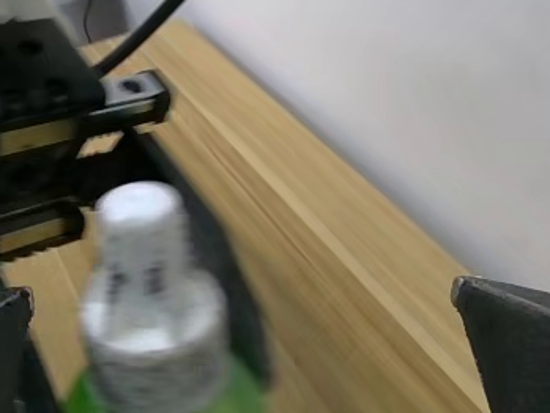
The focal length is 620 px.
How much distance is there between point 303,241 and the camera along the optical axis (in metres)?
0.346

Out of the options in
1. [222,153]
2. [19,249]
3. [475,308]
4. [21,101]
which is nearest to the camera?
[475,308]

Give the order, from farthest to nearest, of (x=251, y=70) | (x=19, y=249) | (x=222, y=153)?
(x=251, y=70), (x=222, y=153), (x=19, y=249)

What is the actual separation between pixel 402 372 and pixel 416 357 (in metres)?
0.012

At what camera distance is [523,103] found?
306 mm

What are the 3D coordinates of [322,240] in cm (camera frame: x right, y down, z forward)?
(2.5, 1.9, 34.7)

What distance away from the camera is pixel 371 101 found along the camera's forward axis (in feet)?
1.365

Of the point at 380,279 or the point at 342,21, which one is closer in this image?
the point at 380,279

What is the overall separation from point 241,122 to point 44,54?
0.969 feet

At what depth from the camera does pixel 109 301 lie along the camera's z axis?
10.6 cm

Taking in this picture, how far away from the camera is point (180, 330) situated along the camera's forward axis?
10.8cm

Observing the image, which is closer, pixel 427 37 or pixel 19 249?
pixel 19 249

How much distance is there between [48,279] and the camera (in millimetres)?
315

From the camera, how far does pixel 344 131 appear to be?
45.6 centimetres

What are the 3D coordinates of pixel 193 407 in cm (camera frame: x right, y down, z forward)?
(-1.6, 3.9, 11.6)

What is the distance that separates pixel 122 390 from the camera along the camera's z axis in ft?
0.357

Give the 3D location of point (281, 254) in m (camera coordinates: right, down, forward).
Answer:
(0.003, 0.026, 0.337)

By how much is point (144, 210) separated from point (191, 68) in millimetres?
426

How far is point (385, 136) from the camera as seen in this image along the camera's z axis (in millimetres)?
415

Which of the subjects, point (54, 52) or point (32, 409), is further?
point (54, 52)

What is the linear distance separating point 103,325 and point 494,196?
28.0 centimetres

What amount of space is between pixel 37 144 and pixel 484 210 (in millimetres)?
272
